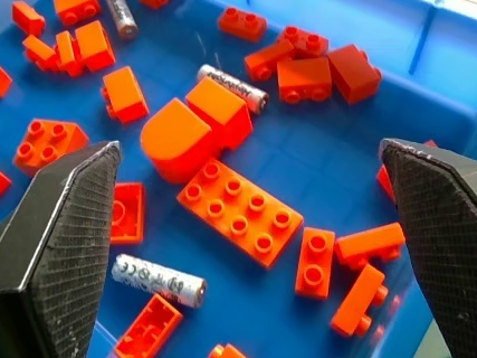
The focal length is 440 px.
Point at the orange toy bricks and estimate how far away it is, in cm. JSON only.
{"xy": [241, 210], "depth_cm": 22.2}
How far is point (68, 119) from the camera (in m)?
0.287
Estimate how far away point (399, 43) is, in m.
0.241
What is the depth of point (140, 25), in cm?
32.1
